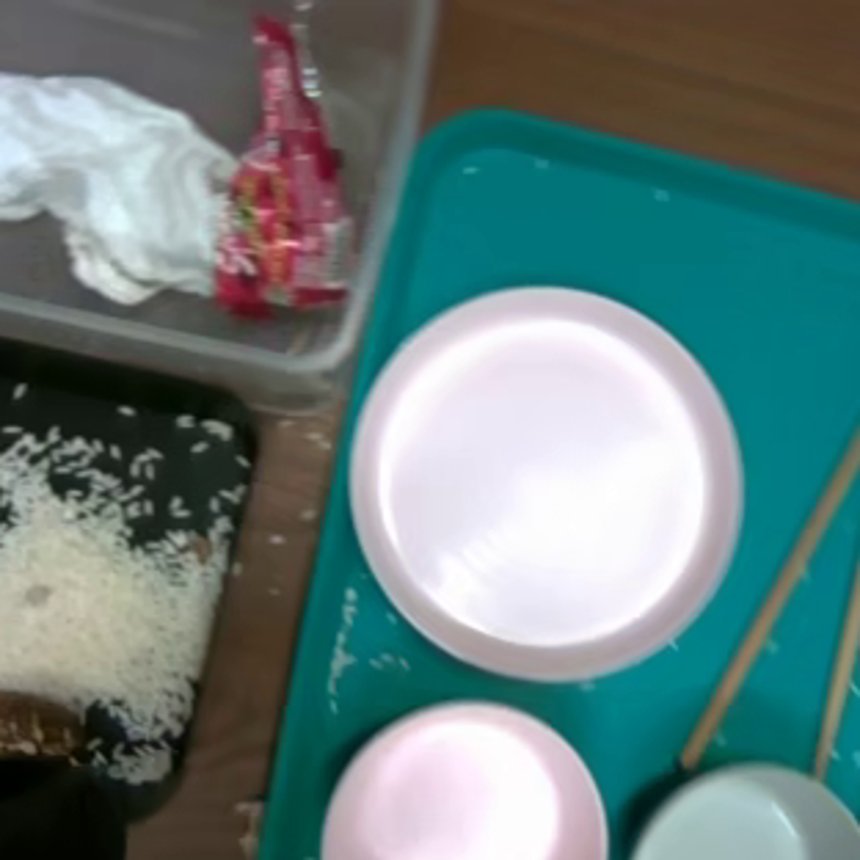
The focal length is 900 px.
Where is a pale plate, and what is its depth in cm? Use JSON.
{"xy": [547, 456], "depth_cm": 44.1}
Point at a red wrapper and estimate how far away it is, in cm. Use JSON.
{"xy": [285, 230], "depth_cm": 39.6}
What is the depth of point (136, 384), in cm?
39.7
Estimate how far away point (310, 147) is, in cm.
40.0
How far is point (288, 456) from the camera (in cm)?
42.7
